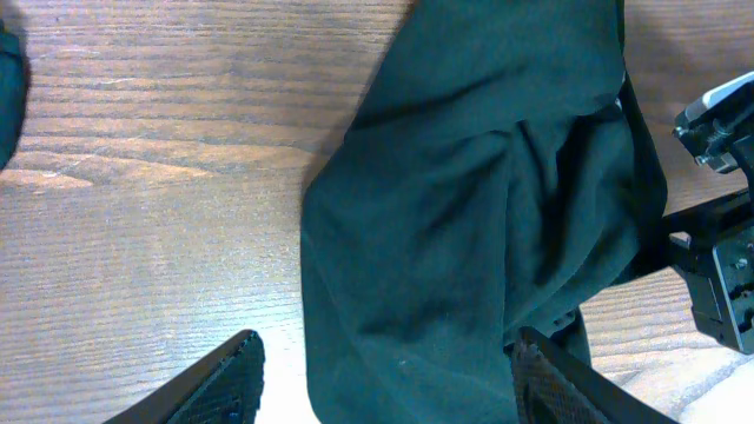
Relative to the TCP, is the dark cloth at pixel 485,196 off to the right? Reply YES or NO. YES
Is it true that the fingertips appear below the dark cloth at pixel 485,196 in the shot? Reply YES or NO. YES
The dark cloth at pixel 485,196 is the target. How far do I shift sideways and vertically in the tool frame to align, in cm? 6.7 to the right, 2.4 down
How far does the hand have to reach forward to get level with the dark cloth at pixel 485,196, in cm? 15.0
